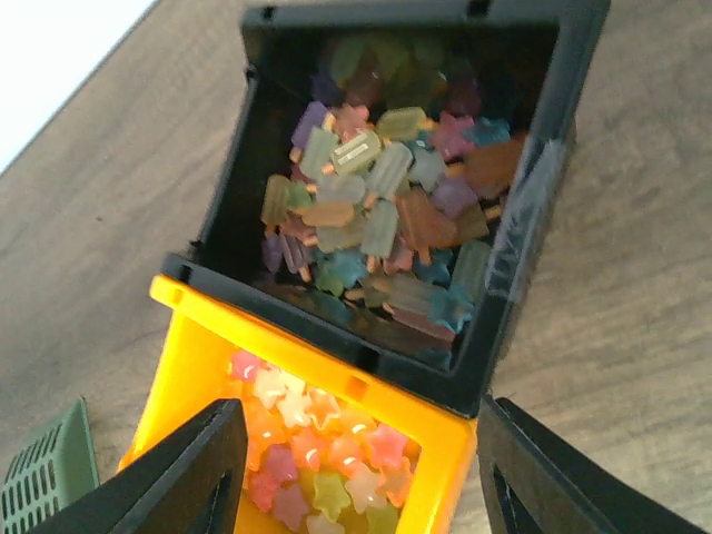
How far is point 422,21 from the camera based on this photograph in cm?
14.0

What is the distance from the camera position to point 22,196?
0.433 m

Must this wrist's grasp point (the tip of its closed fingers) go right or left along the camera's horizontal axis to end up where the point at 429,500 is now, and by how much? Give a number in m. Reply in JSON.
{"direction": "right", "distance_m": 0.019}

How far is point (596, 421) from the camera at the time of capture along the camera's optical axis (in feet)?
0.544

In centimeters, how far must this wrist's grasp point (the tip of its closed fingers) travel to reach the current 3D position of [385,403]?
3.4

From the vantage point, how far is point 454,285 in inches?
7.70

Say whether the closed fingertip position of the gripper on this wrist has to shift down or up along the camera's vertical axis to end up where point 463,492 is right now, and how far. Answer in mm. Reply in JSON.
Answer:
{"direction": "down", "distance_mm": 63}

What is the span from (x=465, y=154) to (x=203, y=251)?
0.134m

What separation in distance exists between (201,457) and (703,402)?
16.9 centimetres

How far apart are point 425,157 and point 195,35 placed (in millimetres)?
233

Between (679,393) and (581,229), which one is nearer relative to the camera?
(679,393)

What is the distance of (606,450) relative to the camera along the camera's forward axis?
0.534 feet

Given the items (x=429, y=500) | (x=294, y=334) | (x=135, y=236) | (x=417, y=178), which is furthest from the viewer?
(x=135, y=236)

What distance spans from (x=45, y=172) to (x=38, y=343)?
165 millimetres

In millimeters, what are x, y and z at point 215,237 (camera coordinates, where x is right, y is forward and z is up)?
(-71, 222, 15)

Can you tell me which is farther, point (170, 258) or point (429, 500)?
point (170, 258)

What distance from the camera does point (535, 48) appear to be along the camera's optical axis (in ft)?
0.434

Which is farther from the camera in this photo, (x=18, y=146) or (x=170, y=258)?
(x=18, y=146)

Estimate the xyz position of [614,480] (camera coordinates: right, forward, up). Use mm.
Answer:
(37, 60, -30)

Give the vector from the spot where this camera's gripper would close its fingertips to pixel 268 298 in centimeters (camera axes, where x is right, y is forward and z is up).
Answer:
(-3.2, 5.9, 2.3)

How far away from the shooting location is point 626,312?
166 millimetres

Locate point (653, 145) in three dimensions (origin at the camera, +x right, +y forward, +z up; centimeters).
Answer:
(11.9, 17.0, 4.8)

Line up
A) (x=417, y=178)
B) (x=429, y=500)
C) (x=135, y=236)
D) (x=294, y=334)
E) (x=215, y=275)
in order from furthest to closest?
(x=135, y=236) > (x=417, y=178) > (x=215, y=275) > (x=294, y=334) > (x=429, y=500)

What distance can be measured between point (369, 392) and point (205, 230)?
134 mm

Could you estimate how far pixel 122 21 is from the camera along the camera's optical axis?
0.404 meters

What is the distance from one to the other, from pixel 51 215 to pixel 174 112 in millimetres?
173

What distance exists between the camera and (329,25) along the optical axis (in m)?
0.160
